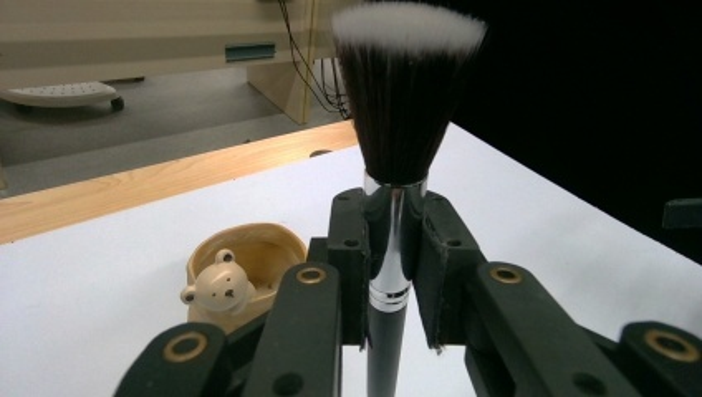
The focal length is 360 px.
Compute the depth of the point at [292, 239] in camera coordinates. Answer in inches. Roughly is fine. 10
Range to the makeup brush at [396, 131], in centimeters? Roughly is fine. 7
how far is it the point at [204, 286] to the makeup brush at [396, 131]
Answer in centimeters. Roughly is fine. 16
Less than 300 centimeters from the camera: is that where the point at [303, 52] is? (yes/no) Yes
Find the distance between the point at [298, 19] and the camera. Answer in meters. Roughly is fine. 1.49
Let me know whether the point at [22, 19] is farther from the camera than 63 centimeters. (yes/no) Yes
